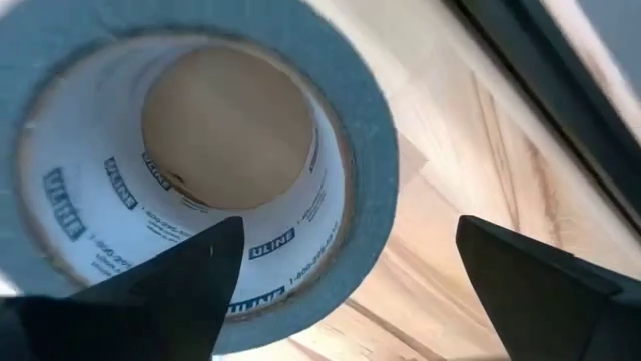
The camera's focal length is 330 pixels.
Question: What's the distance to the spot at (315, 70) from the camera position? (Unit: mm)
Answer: Around 79 mm.

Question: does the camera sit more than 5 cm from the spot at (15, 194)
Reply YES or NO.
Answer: YES

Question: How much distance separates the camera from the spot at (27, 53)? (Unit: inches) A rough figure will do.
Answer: I'd estimate 3 in.

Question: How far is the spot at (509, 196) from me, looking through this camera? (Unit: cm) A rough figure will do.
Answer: Roughly 19 cm from the viewpoint.

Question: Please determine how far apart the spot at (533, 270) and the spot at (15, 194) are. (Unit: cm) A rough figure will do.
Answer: Roughly 12 cm.

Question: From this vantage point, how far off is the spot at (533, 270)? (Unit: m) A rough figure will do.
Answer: I'd say 0.07 m.

